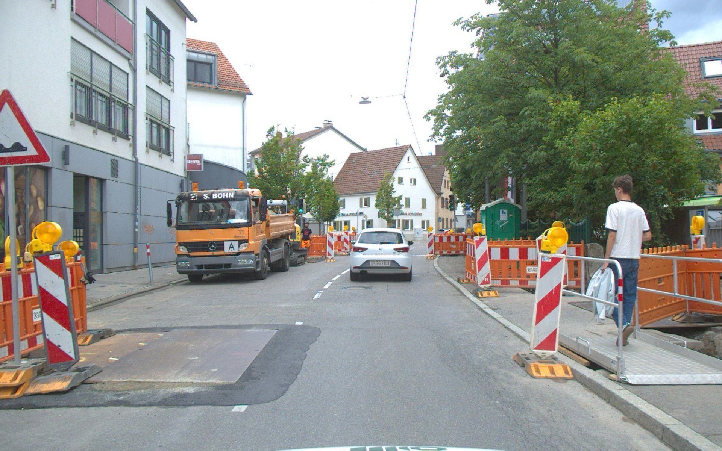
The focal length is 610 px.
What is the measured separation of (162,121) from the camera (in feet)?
77.6

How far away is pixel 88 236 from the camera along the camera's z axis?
712 inches

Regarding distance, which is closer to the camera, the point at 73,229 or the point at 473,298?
the point at 473,298

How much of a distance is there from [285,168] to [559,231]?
28.8 m

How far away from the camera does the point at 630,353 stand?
6699 millimetres

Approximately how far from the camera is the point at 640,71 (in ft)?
51.6

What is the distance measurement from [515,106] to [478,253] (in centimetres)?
811

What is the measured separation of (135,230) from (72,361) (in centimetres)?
1593

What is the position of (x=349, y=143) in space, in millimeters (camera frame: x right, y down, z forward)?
(-2254, -9863, 79460)

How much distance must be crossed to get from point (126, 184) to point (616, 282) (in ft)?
56.7

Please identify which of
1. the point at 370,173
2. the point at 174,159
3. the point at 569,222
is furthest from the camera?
the point at 370,173

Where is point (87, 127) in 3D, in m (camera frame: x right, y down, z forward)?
(-8.21, -2.65, 17.81)

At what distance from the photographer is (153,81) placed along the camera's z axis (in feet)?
75.6

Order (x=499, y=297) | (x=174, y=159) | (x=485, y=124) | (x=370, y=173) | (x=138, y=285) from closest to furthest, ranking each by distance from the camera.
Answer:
(x=499, y=297) → (x=138, y=285) → (x=485, y=124) → (x=174, y=159) → (x=370, y=173)

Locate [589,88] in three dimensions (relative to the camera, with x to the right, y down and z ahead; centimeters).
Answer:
(600, -343, 1640)

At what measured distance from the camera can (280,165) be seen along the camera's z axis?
42.8 metres

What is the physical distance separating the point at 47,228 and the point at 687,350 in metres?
14.9

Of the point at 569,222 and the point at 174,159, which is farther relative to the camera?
the point at 174,159

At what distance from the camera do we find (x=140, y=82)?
2174 cm

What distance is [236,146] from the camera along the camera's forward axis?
4117 cm

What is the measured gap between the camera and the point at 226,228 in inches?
657

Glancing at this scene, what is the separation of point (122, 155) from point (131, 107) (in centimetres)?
184
